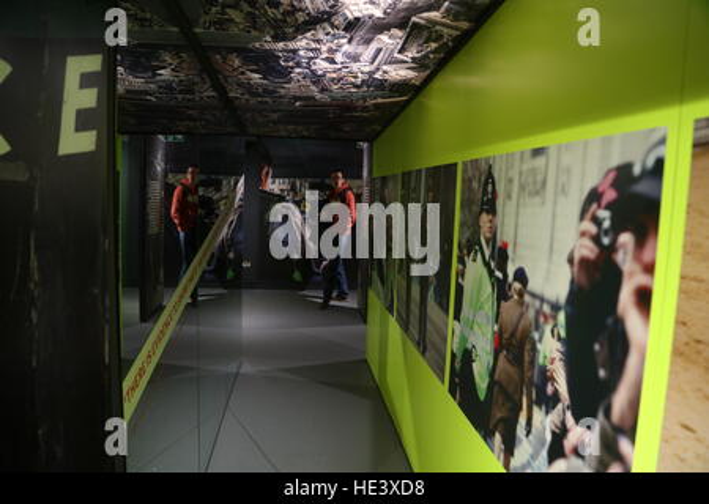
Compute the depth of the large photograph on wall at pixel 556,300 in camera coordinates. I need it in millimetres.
The camera is separated from the large photograph on wall at pixel 556,300 by 1808 millimetres.
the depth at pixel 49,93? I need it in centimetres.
From where the picture was taken, pixel 49,93 is about 156.3 centimetres away.
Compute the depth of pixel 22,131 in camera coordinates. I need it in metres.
Pixel 22,131 lies at roughly 1.548 metres from the camera.
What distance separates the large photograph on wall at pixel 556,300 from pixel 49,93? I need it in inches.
The distance of the large photograph on wall at pixel 556,300 from pixel 49,93 is about 60.8 inches.
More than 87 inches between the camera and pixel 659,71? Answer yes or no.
no
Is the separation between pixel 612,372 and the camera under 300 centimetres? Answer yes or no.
yes
